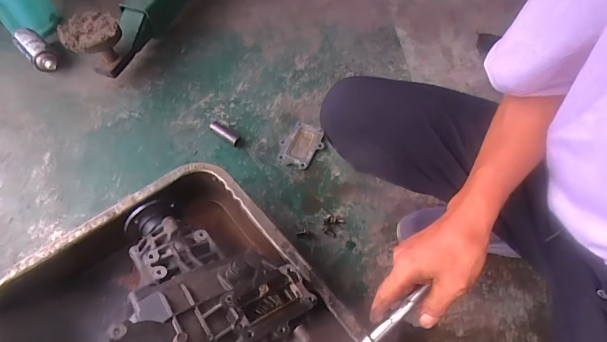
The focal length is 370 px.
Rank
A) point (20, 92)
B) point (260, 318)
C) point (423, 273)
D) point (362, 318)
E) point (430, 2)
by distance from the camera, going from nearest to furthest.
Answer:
point (423, 273)
point (260, 318)
point (362, 318)
point (20, 92)
point (430, 2)

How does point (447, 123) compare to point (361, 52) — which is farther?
point (361, 52)

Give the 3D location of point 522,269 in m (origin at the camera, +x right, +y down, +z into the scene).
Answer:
(0.402, 0.180, 0.678)

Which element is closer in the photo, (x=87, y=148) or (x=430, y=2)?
(x=87, y=148)

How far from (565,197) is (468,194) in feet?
0.27

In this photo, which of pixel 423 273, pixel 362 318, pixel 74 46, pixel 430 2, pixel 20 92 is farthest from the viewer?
pixel 430 2

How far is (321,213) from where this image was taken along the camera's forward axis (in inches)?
30.02

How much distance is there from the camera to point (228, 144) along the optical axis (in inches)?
33.29

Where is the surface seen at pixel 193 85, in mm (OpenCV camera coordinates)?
(-279, -216, 937)

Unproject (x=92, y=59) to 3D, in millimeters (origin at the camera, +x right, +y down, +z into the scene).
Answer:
(-531, -281, 929)

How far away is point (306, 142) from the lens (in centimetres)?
85.5

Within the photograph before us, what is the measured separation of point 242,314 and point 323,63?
720 millimetres

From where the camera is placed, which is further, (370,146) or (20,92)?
(20,92)

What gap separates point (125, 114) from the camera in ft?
2.90

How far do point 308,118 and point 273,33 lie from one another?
304 mm

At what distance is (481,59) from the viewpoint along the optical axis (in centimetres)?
104.0

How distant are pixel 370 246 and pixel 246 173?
0.31m

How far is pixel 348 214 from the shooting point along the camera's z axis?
2.501 feet

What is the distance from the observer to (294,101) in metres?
0.93

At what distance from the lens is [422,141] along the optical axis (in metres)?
0.52

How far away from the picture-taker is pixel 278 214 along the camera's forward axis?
2.492 ft

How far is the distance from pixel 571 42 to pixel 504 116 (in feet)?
0.40

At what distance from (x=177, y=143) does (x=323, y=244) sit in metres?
0.40
